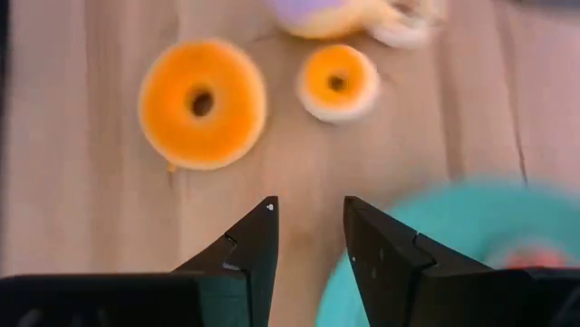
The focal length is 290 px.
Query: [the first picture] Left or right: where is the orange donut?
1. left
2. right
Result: 1
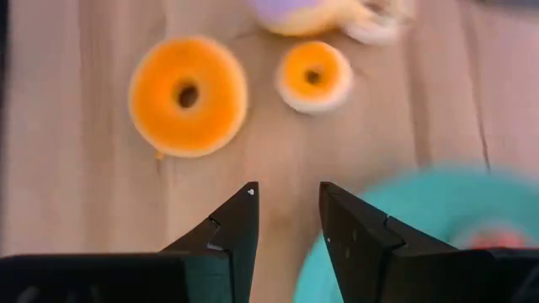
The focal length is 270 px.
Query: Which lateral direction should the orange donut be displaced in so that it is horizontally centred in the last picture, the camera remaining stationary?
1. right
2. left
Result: 1
